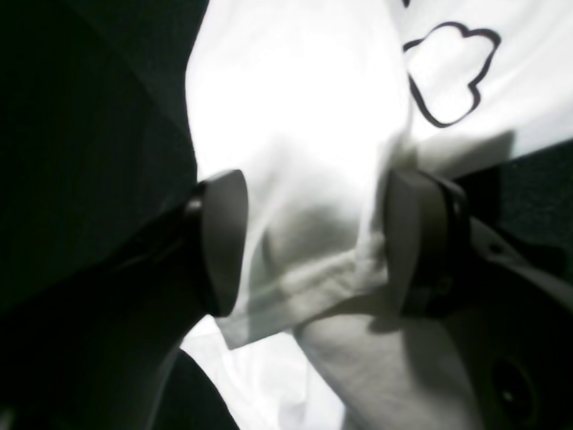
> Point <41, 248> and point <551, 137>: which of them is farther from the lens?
Point <41, 248>.
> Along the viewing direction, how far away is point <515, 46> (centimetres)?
About 11.2 centimeters.
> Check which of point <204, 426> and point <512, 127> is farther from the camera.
Point <204, 426>.
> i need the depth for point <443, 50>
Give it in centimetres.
About 12.5 centimeters.
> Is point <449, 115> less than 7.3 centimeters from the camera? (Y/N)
N.
